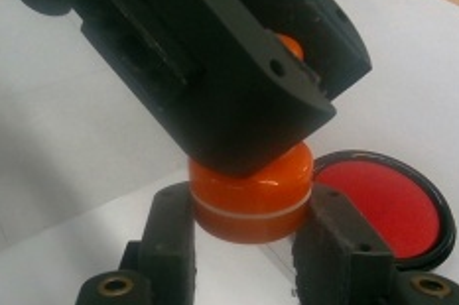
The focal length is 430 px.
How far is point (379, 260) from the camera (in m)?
0.072
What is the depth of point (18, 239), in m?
0.175
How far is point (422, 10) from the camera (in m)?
0.347
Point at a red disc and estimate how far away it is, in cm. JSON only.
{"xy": [393, 201], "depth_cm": 18.6}
